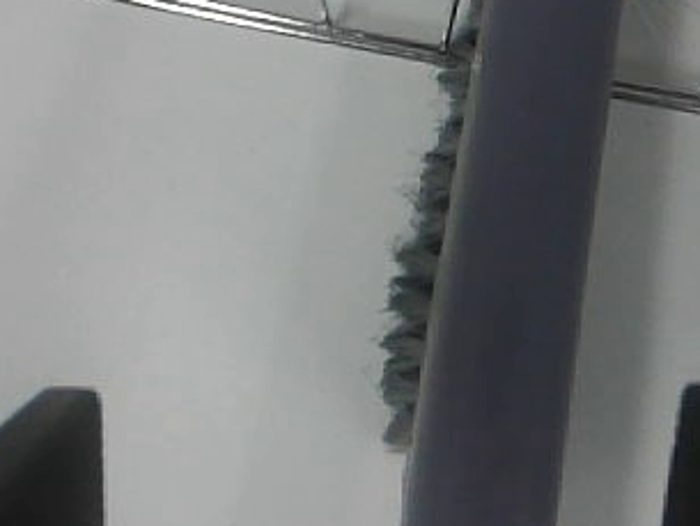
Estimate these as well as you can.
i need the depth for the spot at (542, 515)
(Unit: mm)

225 mm

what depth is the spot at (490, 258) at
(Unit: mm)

236 mm

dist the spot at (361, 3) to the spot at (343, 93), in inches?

1.1 in

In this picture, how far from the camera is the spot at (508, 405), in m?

0.227 m

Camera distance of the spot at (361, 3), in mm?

340 mm

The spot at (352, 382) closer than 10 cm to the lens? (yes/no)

No

